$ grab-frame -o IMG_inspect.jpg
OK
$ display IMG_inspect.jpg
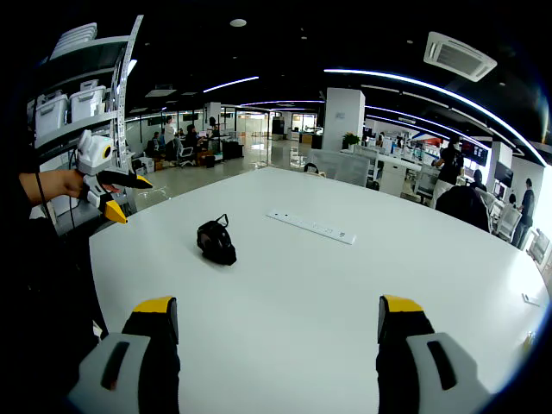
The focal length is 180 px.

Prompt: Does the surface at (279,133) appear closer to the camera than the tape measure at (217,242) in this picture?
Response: No.

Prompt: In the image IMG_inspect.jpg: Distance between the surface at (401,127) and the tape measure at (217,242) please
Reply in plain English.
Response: About 282.0 inches, straight-line.

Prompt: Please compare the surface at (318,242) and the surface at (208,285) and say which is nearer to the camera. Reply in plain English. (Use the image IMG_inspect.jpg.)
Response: Going with the surface at (208,285).

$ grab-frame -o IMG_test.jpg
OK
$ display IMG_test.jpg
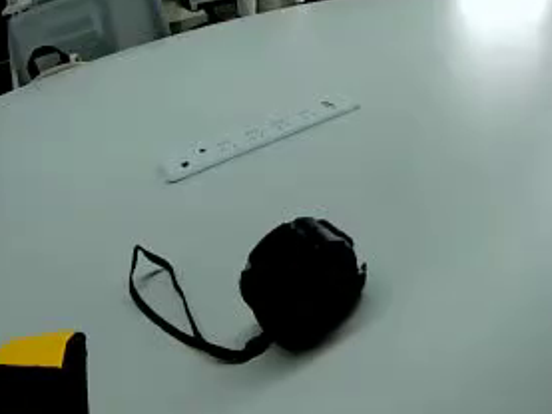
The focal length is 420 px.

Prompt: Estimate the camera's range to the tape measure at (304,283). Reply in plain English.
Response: About 10.8 inches.

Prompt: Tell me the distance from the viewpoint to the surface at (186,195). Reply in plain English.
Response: 18.5 inches or so.

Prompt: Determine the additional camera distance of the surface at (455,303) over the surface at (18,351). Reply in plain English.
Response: My estimate is 8.8 inches.

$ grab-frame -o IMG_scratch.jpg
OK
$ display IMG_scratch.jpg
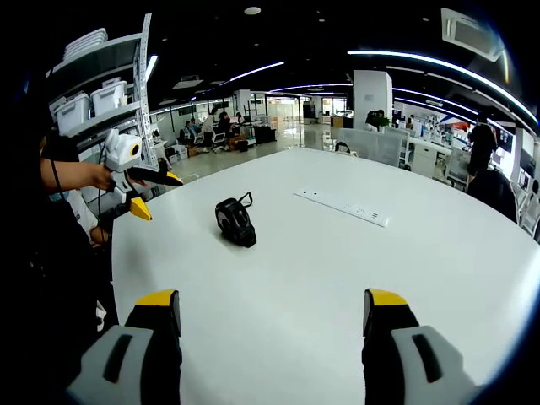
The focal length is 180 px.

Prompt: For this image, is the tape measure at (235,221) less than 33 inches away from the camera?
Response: Yes.

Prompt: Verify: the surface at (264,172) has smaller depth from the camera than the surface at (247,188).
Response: No.

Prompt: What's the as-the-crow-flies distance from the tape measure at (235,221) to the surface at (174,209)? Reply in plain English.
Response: Straight line: 12.4 inches.

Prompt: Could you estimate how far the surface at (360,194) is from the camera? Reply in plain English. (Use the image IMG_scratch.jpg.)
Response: The camera is 20.9 inches from the surface at (360,194).

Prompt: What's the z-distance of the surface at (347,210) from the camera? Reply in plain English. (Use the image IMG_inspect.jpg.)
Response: The depth is 26.8 inches.

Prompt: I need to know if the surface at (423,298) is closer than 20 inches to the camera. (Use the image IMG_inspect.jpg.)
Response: Yes.

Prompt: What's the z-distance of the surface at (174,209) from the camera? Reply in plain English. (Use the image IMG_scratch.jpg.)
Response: Estimated at 20.8 inches.

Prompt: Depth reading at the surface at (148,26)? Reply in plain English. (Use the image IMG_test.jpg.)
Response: Depth: 40.5 inches.

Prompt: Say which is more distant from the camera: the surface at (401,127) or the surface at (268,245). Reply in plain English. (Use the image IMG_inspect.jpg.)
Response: The surface at (401,127).

